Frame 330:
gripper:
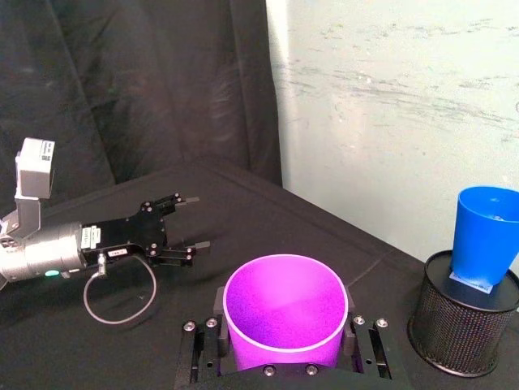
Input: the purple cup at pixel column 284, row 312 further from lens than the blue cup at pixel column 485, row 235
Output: Nope
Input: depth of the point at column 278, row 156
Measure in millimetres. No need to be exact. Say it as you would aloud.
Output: One thousand forty-seven millimetres
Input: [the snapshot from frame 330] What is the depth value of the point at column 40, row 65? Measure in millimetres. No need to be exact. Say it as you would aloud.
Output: Six hundred thirty-seven millimetres
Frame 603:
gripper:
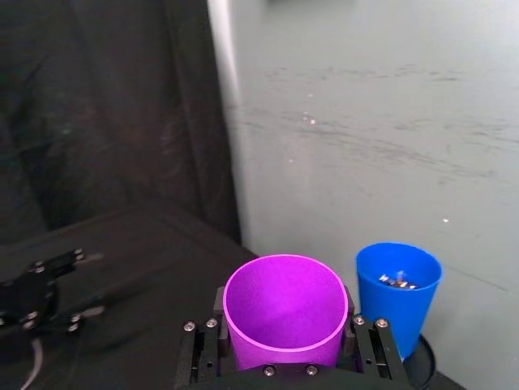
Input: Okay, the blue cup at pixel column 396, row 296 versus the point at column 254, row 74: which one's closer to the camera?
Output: The blue cup at pixel column 396, row 296
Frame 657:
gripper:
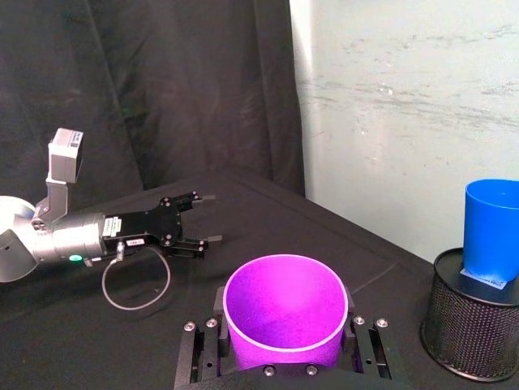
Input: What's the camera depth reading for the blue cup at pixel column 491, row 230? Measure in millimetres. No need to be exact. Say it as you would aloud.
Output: Two hundred seventy millimetres
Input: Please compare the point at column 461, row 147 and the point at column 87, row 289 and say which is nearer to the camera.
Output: The point at column 87, row 289
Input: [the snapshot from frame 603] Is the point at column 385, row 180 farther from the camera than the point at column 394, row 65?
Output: Yep
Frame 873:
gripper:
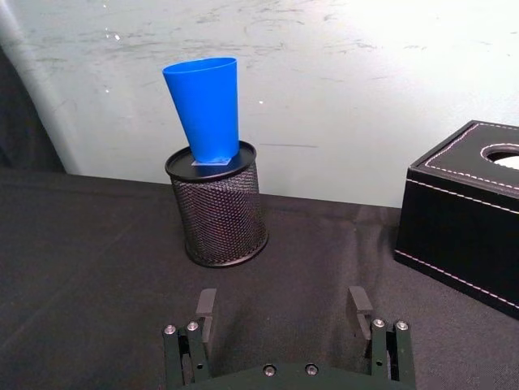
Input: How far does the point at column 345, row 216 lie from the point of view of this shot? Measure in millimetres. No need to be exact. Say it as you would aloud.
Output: Three hundred fifty-one millimetres
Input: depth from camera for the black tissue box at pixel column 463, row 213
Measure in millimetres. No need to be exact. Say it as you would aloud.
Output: Two hundred twenty-three millimetres
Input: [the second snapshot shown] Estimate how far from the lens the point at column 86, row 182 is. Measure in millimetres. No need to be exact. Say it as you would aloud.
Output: Seven hundred seventy-nine millimetres
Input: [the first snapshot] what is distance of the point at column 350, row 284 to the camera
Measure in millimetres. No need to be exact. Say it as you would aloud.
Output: Four hundred forty-eight millimetres
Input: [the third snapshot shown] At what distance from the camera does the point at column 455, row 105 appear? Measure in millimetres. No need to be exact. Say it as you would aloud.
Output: Six hundred twenty-six millimetres
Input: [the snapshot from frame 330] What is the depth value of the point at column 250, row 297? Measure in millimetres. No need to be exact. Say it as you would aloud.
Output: One hundred sixty-two millimetres
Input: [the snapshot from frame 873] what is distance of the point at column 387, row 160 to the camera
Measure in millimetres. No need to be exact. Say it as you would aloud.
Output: Five hundred ninety-nine millimetres
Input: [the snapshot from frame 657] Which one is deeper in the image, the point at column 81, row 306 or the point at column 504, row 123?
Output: The point at column 504, row 123
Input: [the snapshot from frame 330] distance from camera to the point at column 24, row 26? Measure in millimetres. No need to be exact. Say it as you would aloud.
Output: Six hundred four millimetres
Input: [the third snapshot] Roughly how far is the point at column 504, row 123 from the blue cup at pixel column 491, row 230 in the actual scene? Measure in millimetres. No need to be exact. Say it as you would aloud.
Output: Four hundred eight millimetres
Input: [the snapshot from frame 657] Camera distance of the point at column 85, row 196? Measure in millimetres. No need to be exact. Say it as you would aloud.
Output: Seven hundred eighty-eight millimetres
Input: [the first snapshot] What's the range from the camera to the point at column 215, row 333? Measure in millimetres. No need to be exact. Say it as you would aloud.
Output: One hundred thirty-seven millimetres
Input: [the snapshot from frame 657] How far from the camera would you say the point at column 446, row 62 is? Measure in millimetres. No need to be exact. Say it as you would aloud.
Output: Six hundred seventeen millimetres
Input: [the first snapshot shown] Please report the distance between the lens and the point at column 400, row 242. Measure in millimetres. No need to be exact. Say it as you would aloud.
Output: Eight hundred forty-one millimetres
